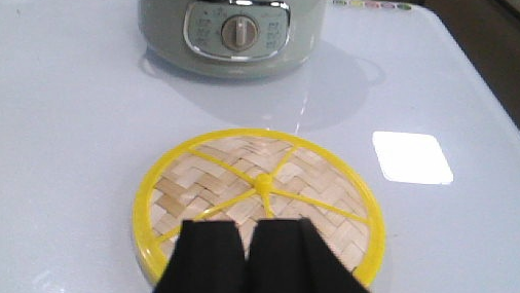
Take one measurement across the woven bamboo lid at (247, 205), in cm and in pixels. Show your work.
Actual size ≈ 21.8 cm
Edges: (135, 204), (378, 207)
Apparent size = sqrt((378 - 135)^2 + (207 - 204)^2) = 243 px
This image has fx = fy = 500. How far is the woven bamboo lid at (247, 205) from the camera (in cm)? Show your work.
Distance = focal length * actual size / apparent size = 500 * 21.8 / 243 = 44.9 cm
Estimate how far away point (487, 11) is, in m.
1.362
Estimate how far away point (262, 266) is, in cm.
9.5
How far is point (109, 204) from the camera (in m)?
0.460
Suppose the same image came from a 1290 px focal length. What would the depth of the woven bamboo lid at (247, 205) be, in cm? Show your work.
Distance = focal length * actual size / apparent size = 1290 * 21.8 / 243 = 115.7 cm
